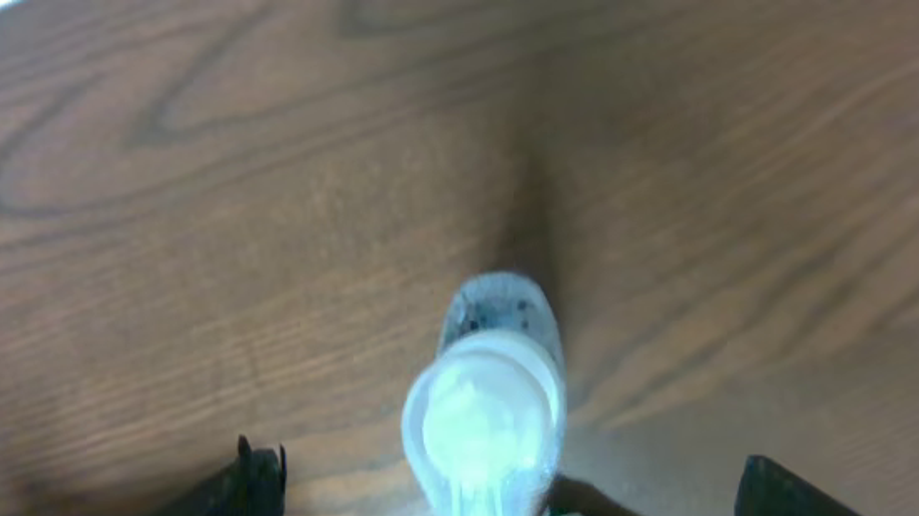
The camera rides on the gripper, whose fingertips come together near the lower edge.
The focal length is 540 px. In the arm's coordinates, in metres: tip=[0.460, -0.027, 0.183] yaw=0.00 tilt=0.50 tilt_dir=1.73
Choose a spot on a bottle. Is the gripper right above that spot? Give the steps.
Bottle: at (486, 399)
Spot straight below the gripper: (519, 460)
Offset right in the picture ≈ -0.007 m
Offset up in the picture ≈ 0.013 m
Picture right, in the arm's axes = (cos(yaw), sin(yaw)) = (cos(0.00), sin(0.00)) = (1.000, 0.000)
Picture up, in the arm's axes = (-sin(yaw), cos(yaw)) = (0.000, 1.000)
Move = offset right × picture right + offset up × picture up = -0.007 × (1.000, 0.000) + 0.013 × (0.000, 1.000) = (-0.007, 0.013) m
Goal = tip + move = (0.460, -0.027) + (-0.007, 0.013) = (0.453, -0.014) m
Length of the move = √((-0.007)² + 0.013²) = 0.015 m
Lined up (within 0.02 m)? 0.015 < 0.02, so yes
